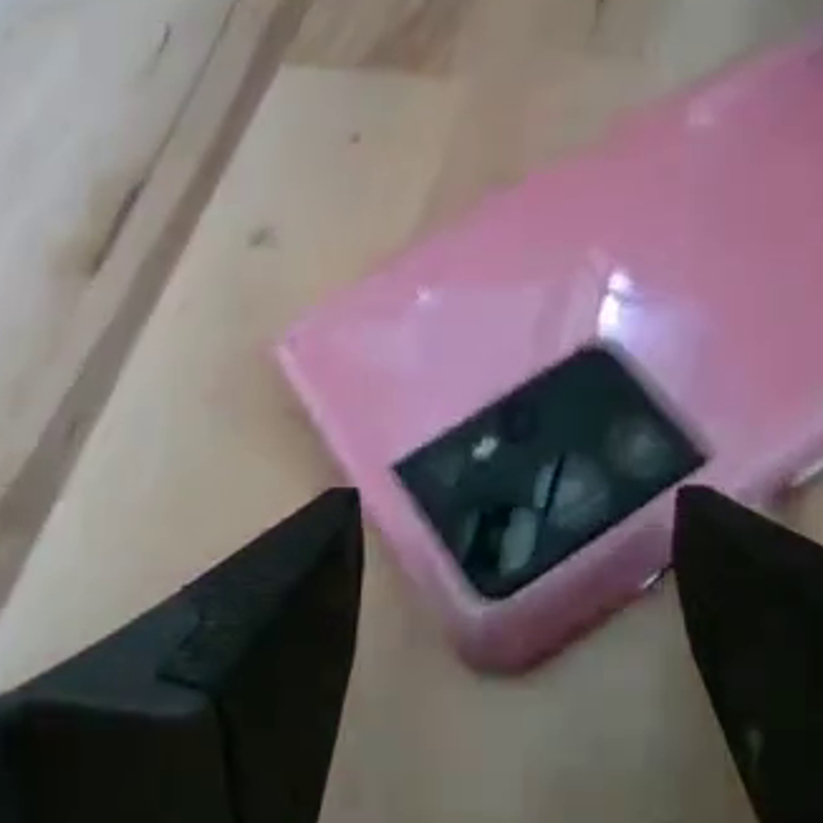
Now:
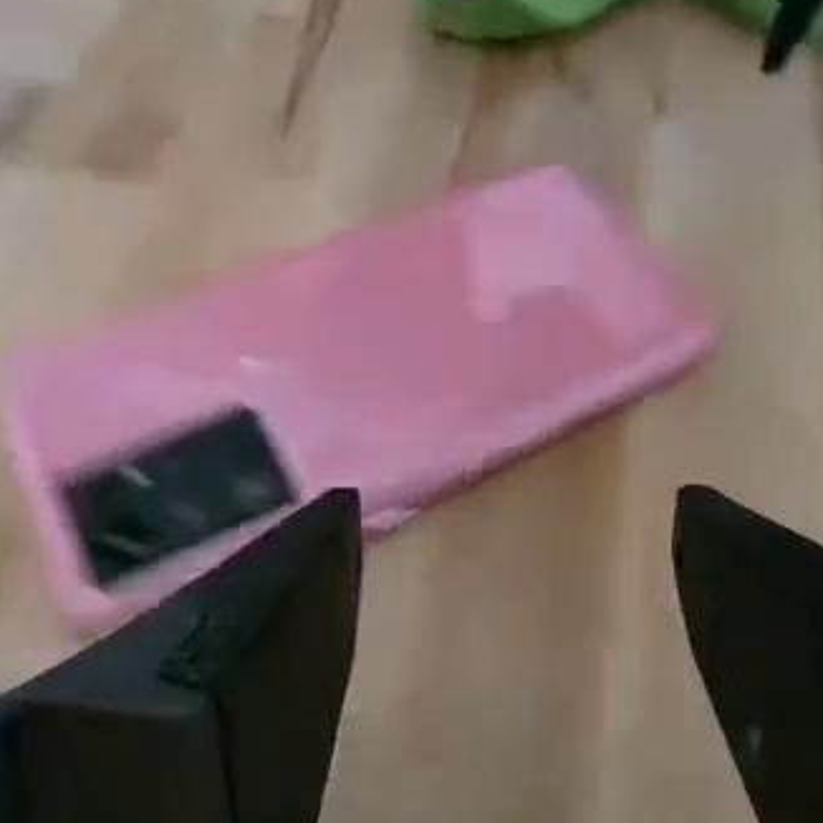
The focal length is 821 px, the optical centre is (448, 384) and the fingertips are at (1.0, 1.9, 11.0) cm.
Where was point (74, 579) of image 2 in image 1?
[443, 581]
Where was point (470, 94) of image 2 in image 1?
out of view
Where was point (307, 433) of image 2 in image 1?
[693, 366]
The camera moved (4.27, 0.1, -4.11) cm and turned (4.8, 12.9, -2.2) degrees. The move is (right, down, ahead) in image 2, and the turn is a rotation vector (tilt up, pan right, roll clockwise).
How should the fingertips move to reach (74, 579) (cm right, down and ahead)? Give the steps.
Match in image 1: (443, 581)
Lens distortion: small
Corrected for the turn = (443, 581) rotated by (-4.8, -12.9, 2.2) degrees = (243, 659)
Disparity in x = 243 − 74 = 169 px
Pixels from centre = 243 − 448 = -205 px
Depth = (focal length × move right − pixels from centre × move ahead) ÷ disparity = (821 × 4.27 − (-205) × (-4.11)) ÷ 169 = (3505.67 − 842.55) ÷ 169 = 2663.12 ÷ 169 = 15.8 cm
Right of the camera = (x − centre x) × depth ÷ focal length = (74 − 448) × 15.8 ÷ 821 = -7.2 cm
Down from the camera = (y − centre y) × depth ÷ focal length = (579 − 384) × 15.8 ÷ 821 = 3.8 cm
Offset = (right, down, depth) − fingertips = (-7.2, 3.8, 15.8) − (1.0, 1.9, 11.0) = (-8.2, 1.9, 4.8) cm
Between the fingers? no
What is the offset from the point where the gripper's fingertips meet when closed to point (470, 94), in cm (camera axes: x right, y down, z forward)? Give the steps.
Match in image 1: out of view, so can't triangulate
Depth ≈ 25.5 cm
Right of the camera = (x − centre x) × depth ÷ focal length = (470 − 448) × 25.5 ÷ 821 = 0.7 cm
Down from the camera = (y − centre y) × depth ÷ focal length = (94 − 384) × 25.5 ÷ 821 = -9.0 cm
Offset = (right, down, depth) − fingertips = (0.7, -9.0, 25.5) − (1.0, 1.9, 11.0) = (-0.3, -10.9, 14.5) cm
Between the fingers? no
